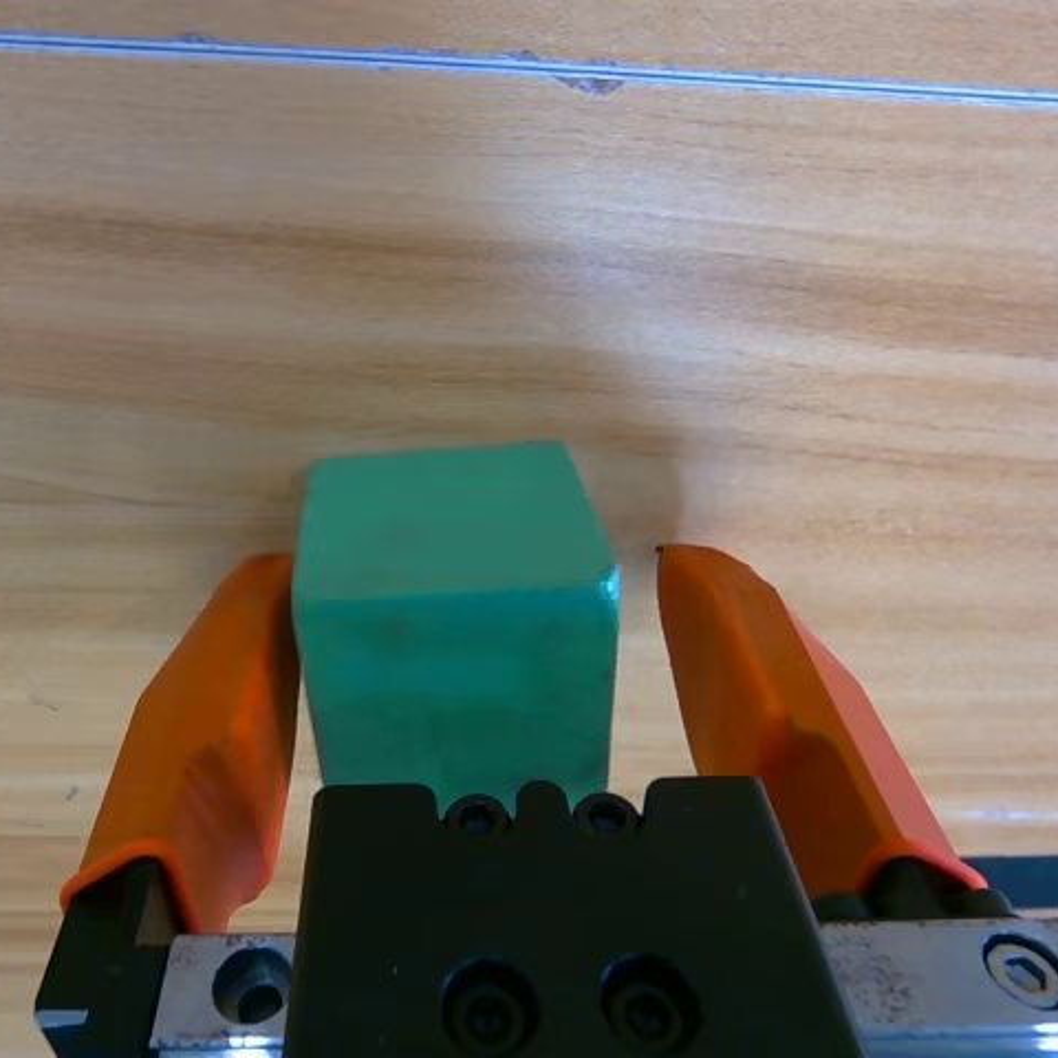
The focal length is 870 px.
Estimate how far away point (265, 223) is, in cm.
11.9
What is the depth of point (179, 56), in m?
0.109
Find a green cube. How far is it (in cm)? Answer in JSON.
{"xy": [455, 607], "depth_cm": 10.2}
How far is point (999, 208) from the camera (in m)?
0.123
